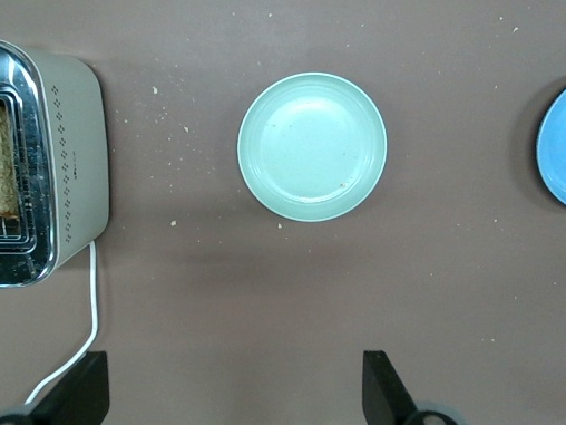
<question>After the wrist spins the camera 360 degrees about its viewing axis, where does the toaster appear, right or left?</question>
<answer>Left</answer>
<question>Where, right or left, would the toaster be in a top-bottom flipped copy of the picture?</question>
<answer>Left</answer>
